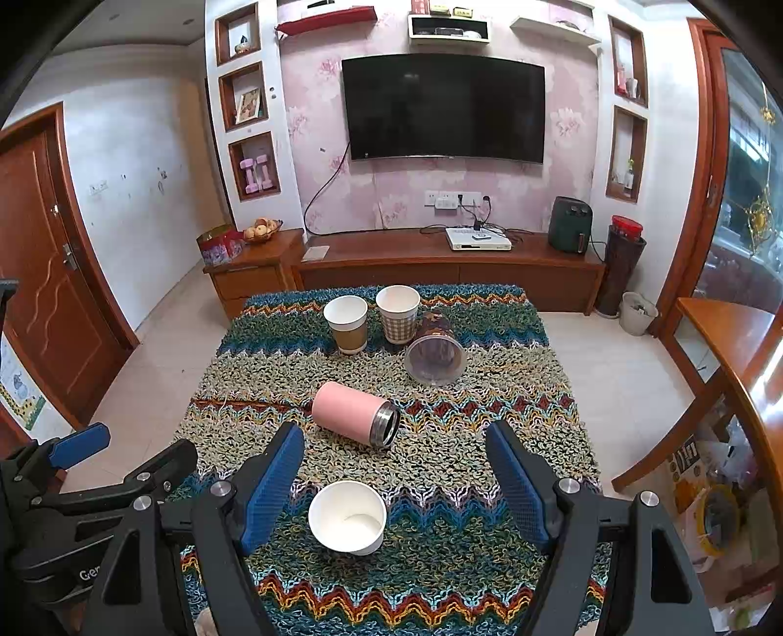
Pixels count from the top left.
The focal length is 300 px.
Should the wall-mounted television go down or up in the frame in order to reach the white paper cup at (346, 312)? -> down
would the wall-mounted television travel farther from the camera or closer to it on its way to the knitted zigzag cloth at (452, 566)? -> closer
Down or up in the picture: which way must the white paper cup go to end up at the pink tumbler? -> down
